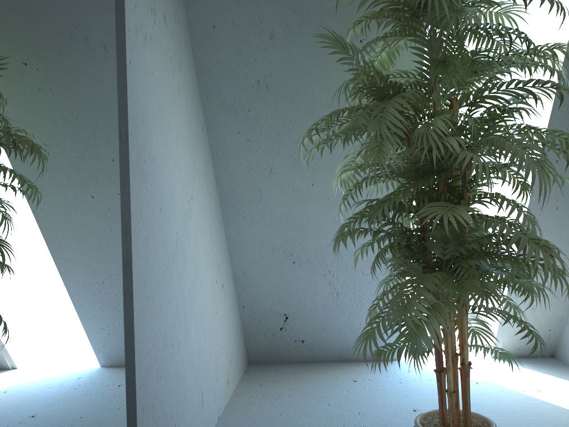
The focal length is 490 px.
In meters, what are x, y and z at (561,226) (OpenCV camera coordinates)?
(1.64, 0.07, 2.91)

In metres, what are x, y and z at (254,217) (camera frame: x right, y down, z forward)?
(-0.18, 0.02, 2.95)

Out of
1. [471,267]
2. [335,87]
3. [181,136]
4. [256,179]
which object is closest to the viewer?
[471,267]

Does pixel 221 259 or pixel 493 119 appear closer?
pixel 493 119

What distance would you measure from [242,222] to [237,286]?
53cm

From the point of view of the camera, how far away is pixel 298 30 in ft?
7.63

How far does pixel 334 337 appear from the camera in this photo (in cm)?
352

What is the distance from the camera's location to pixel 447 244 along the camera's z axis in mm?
1714

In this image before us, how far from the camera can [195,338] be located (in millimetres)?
2230

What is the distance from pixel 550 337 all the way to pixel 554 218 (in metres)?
1.04

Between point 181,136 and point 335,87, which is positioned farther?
point 335,87

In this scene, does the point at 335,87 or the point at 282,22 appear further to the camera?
the point at 335,87

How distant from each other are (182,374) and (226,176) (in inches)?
46.3

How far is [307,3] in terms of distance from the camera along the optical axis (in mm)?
2256

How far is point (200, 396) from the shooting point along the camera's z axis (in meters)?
2.27

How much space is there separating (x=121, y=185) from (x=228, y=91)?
115 centimetres

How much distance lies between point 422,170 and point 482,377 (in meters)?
2.00

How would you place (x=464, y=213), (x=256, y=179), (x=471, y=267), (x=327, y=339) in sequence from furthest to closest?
(x=327, y=339) > (x=256, y=179) > (x=471, y=267) > (x=464, y=213)

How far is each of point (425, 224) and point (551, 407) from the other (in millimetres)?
1509

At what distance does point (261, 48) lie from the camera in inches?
93.7

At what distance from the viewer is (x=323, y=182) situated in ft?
9.17

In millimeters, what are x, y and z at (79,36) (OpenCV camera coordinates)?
(-530, -457, 1277)

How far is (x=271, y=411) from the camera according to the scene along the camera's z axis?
8.85ft
